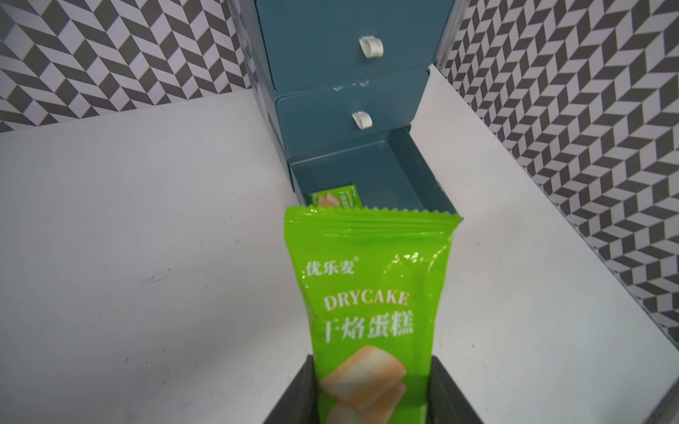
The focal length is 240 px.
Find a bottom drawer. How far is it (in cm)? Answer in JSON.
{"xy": [380, 162], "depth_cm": 41.2}
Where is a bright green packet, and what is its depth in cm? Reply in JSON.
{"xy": [369, 257], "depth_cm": 8.6}
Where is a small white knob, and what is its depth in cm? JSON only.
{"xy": [371, 45], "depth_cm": 21.2}
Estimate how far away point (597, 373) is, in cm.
32.1
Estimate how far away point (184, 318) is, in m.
0.28
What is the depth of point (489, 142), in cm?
49.9
